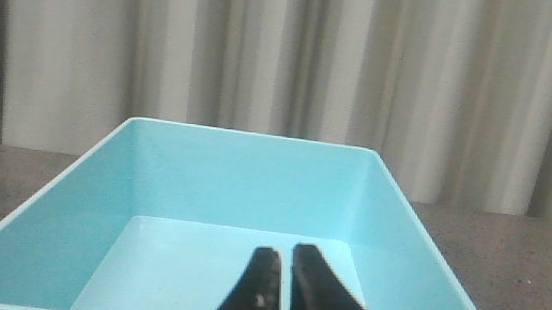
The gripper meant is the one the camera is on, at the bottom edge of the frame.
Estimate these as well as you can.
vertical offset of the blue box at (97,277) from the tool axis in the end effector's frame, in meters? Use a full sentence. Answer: The TCP, moving up or down in the tool frame to center on the blue box at (97,277), needs to go 0.153 m down.
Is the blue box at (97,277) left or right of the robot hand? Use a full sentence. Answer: The lateral correction needed for the blue box is to the left.
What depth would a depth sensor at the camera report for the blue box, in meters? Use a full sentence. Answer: The distance between the camera and the blue box comes out to 0.403 m.
